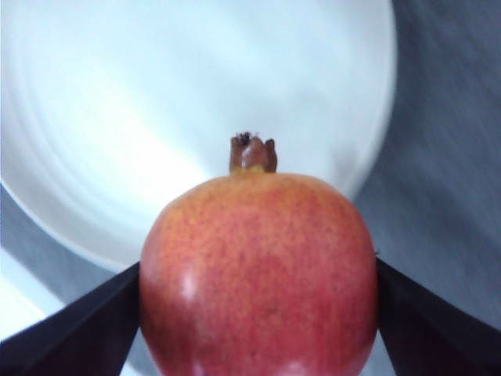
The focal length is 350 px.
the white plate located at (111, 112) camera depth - 184 mm
